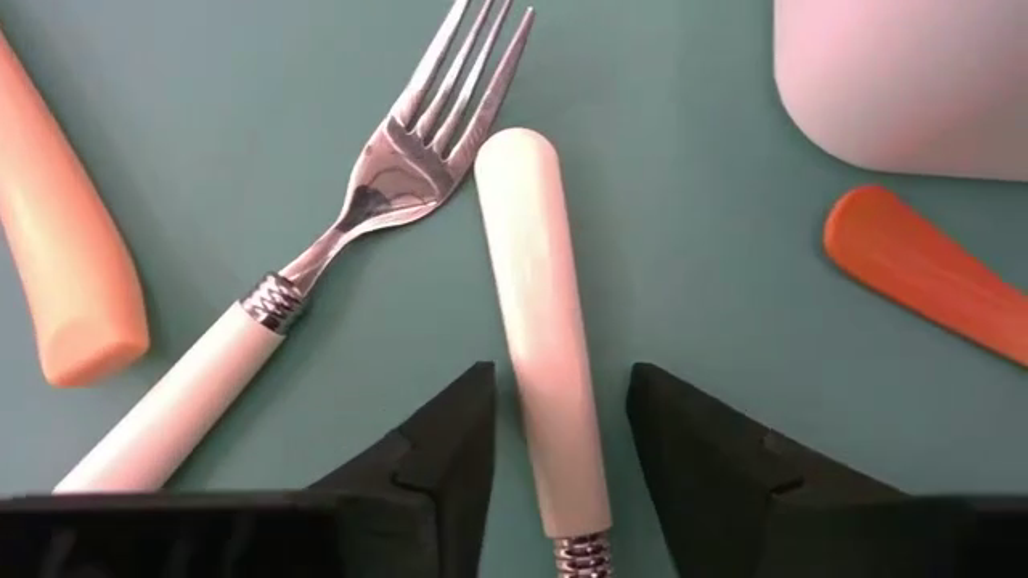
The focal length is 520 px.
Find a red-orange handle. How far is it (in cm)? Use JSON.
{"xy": [924, 273], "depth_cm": 10.0}
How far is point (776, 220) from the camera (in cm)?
10.6
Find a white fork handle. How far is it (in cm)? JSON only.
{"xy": [540, 321], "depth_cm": 9.7}
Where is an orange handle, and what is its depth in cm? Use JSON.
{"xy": [65, 257], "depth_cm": 10.2}
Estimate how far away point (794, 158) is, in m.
0.108
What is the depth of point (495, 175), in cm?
10.3
